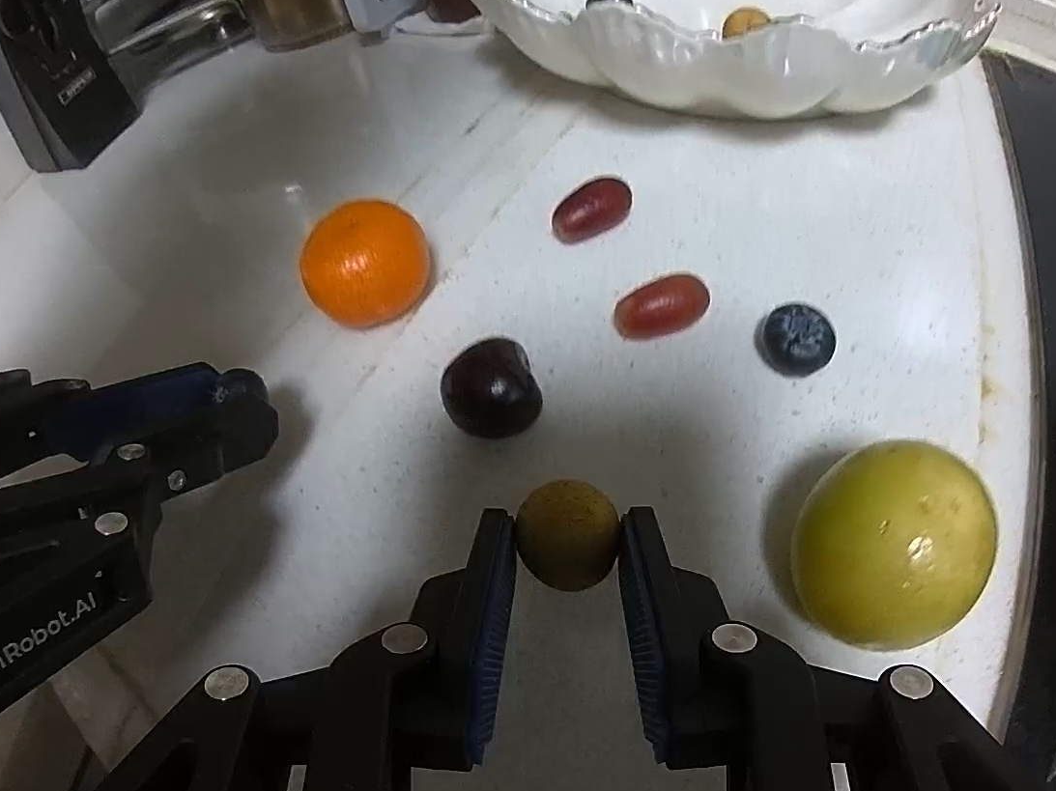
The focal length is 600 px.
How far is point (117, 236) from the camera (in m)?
0.29
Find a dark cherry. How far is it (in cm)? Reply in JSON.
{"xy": [491, 385], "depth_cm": 15.6}
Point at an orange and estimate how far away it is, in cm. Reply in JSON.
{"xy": [363, 263], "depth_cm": 18.0}
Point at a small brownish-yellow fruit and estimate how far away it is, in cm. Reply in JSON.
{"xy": [566, 532], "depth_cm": 11.1}
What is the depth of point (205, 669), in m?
0.14
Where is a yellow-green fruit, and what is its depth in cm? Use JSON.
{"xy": [893, 542], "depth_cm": 9.7}
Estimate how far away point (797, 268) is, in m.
0.19
